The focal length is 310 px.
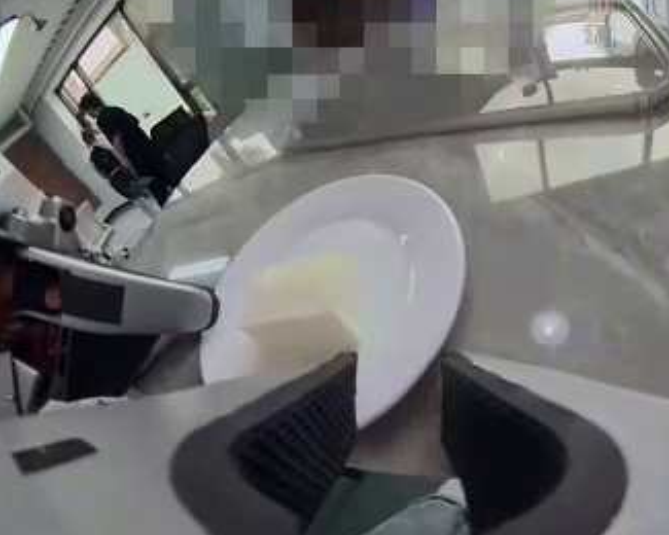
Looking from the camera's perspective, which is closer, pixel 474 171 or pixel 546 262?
pixel 546 262

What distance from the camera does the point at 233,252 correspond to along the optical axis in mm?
255

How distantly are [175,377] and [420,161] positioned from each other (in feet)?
0.727

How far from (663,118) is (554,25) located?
20.0 cm

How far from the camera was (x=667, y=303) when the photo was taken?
75mm

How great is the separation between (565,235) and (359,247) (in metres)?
0.098

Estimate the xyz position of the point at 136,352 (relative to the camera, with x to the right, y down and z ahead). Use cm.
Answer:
(-11.0, 5.0, 16.8)

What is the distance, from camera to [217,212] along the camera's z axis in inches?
12.61

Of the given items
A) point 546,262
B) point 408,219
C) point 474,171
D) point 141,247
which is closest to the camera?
point 546,262

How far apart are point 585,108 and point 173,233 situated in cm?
41.3

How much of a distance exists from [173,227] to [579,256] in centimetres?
40.1

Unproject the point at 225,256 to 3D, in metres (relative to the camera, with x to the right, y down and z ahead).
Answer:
(-0.091, -0.008, 0.260)

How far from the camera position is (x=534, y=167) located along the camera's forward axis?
14.0 centimetres

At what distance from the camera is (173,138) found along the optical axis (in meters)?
2.023

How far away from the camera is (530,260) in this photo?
0.388ft

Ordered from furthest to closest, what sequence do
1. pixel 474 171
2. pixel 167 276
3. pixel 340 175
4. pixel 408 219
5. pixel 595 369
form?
pixel 167 276 > pixel 340 175 > pixel 474 171 > pixel 408 219 > pixel 595 369

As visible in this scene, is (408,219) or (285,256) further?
(285,256)

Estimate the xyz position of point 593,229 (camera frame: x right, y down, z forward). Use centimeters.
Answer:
(11.2, -1.2, 10.5)

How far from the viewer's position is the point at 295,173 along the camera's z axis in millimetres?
280

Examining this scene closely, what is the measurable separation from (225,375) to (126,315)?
5.7cm

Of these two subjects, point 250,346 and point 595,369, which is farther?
point 250,346

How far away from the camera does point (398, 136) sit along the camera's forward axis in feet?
0.730

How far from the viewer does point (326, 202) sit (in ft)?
0.580
